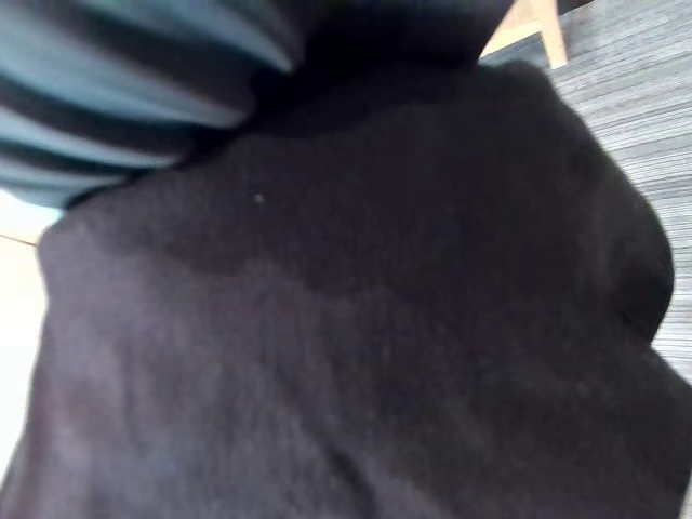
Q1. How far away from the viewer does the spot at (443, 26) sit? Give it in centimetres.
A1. 6.4cm

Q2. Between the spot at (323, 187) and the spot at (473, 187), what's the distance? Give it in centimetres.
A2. 2.9cm

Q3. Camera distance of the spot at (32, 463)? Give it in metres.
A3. 0.065m

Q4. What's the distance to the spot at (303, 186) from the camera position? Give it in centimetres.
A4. 6.3cm

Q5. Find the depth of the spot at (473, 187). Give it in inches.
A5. 2.6in

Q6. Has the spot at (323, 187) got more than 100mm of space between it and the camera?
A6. no

